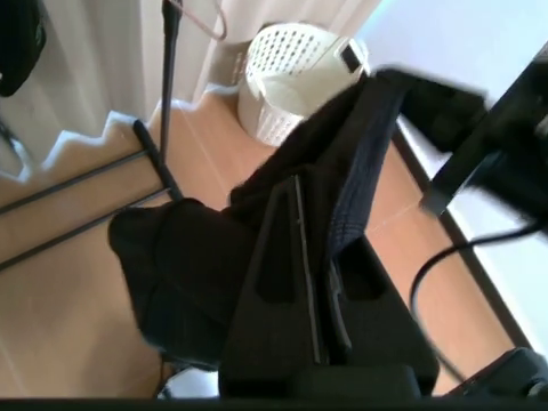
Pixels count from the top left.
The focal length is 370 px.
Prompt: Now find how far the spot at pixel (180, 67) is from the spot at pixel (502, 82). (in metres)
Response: The distance is about 1.078 metres.

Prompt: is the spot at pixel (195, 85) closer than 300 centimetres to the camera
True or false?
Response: true

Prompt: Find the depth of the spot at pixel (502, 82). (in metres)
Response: Looks like 1.235 metres.

